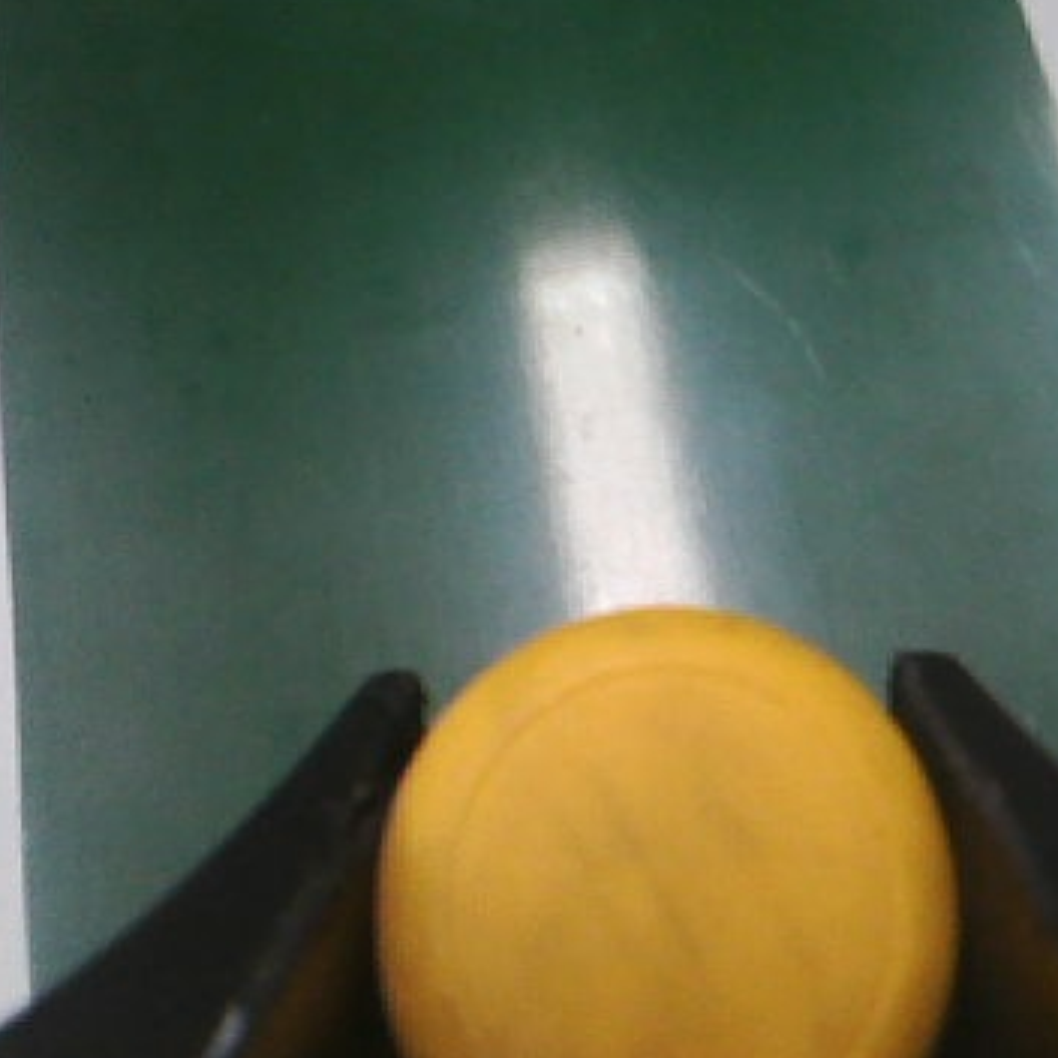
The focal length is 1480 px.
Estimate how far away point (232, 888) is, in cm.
8.2
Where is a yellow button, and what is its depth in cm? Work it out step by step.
Location: (668, 915)
Edge pixels: (383, 871), (951, 871)
Size in pixels = 951 - 383 = 568 px
Physical size ~ 3.4 cm
Distance = focal length * physical size / size in pixels = 1480 * 3.4 / 568 = 8.9 cm
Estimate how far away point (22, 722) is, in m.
0.18
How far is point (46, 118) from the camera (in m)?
0.21
